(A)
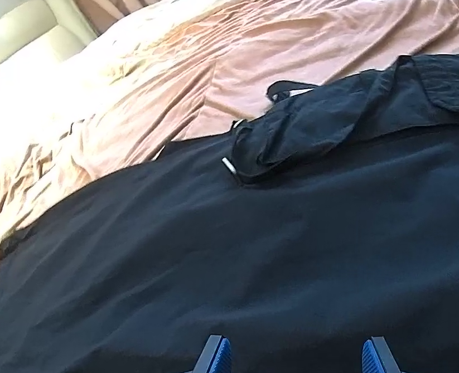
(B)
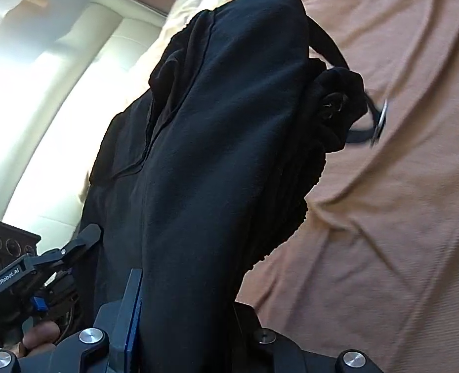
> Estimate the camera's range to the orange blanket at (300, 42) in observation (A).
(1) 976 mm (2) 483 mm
(2)
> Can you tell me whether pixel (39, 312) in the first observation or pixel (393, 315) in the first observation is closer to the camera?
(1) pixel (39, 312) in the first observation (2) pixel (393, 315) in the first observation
(2)
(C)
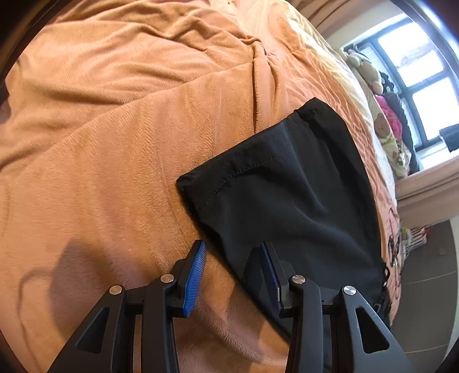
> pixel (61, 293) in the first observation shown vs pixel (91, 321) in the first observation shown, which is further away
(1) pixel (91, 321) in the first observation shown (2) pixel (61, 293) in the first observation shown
(2)
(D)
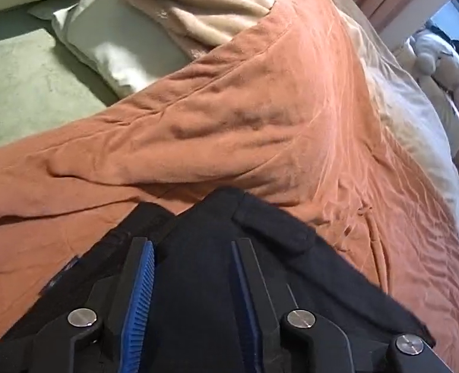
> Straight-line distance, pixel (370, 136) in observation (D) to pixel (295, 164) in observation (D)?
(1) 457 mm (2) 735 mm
(1)
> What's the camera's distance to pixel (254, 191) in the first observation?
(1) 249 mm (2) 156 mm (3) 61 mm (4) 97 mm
(1)
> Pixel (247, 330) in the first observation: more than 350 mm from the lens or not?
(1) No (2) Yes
(1)
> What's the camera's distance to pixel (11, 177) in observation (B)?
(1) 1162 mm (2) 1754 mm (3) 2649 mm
(1)
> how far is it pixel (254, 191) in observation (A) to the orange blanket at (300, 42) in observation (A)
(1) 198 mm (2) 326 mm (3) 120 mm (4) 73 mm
(2)
